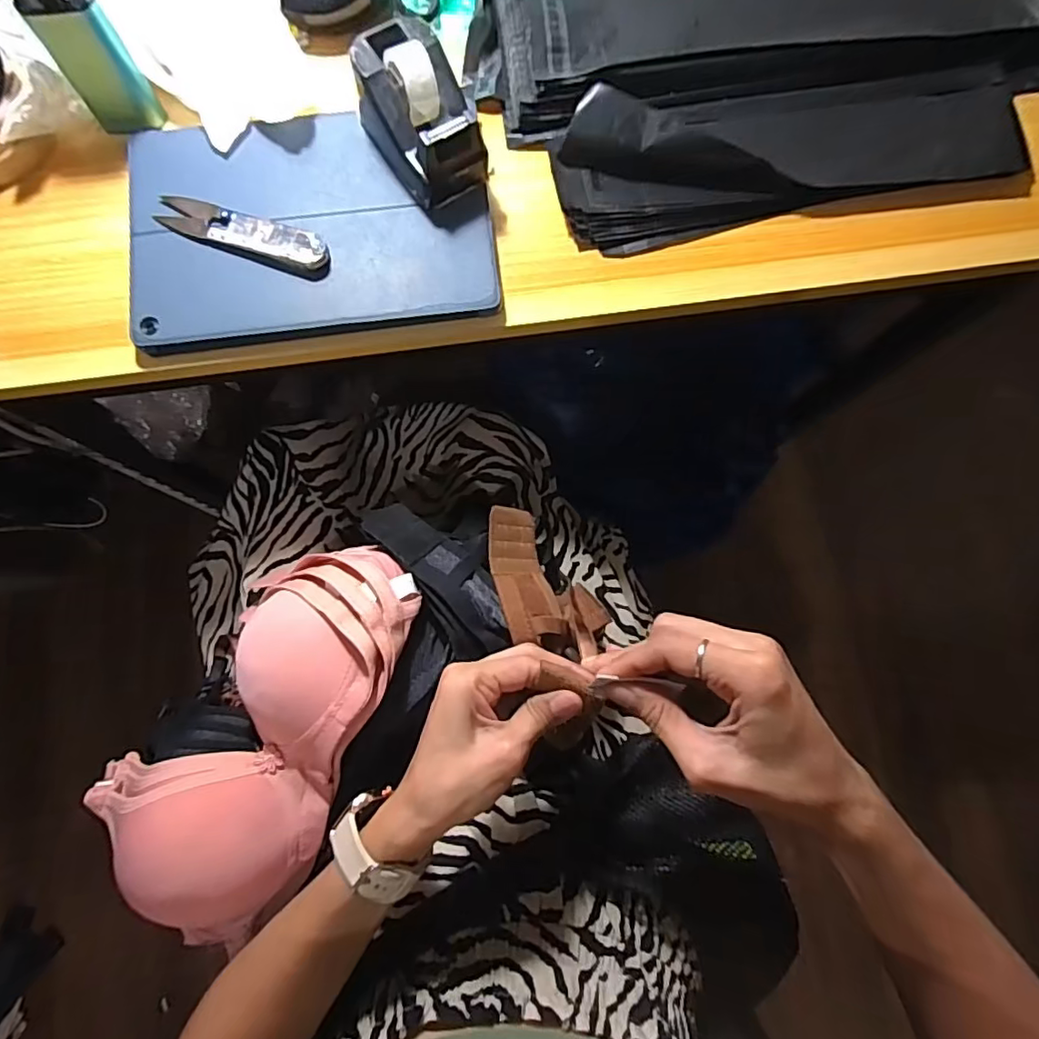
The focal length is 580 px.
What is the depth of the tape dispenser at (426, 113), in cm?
37.0
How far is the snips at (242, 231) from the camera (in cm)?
37.7
